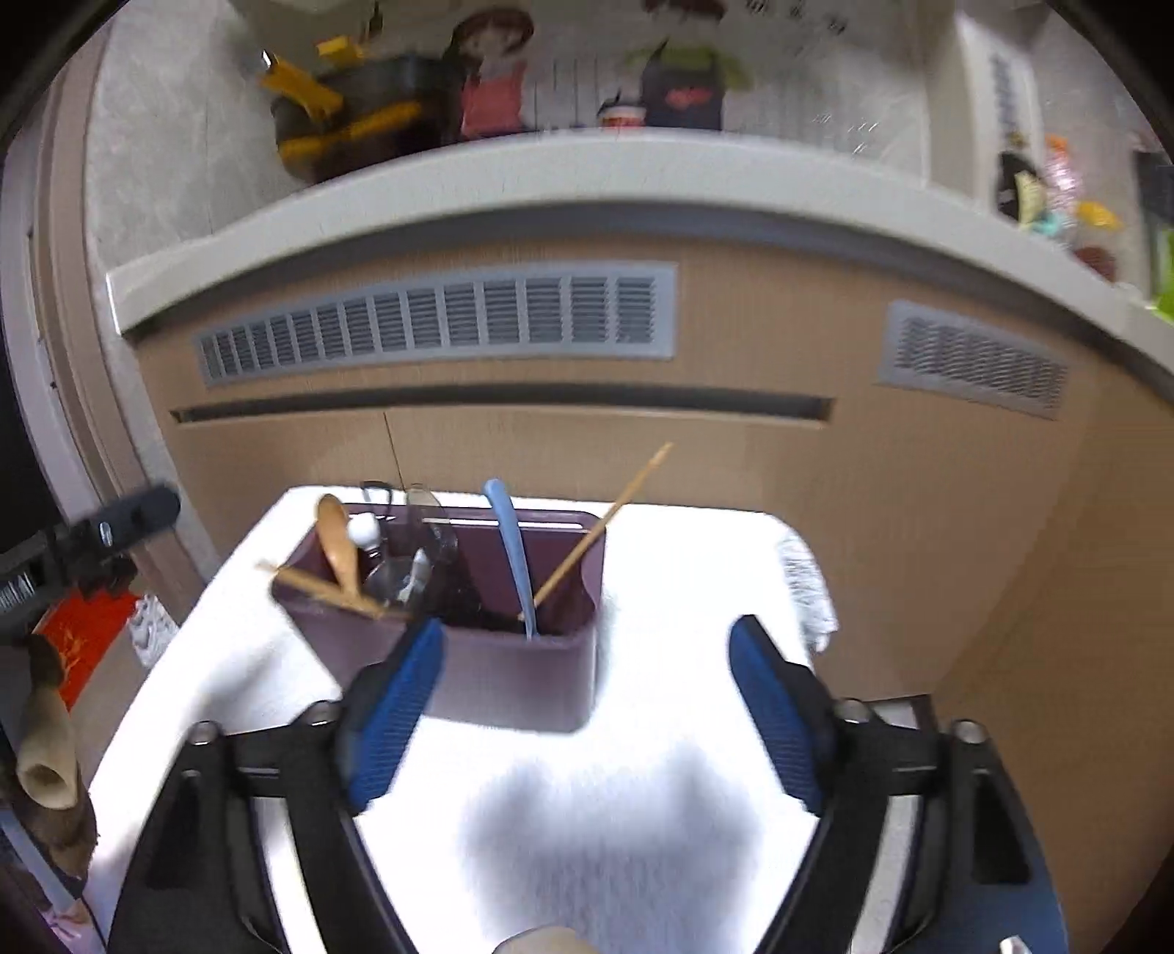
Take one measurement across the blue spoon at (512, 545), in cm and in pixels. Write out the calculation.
Physical size ~ 8.6 cm
Edge pixels: (492, 479), (536, 624)
Size in the image = sqrt((536 - 492)**2 + (624 - 479)**2) = 152 px
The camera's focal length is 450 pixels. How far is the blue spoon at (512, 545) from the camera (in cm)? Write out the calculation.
Distance = focal length * physical size / size in the image = 450 * 8.6 / 152 = 25.5 cm
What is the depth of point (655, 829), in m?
0.197
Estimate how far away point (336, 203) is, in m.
0.290
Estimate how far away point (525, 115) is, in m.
0.656
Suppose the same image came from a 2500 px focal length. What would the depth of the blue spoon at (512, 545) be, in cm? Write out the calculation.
Distance = focal length * physical size / size in the image = 2500 * 8.6 / 152 = 141.4 cm
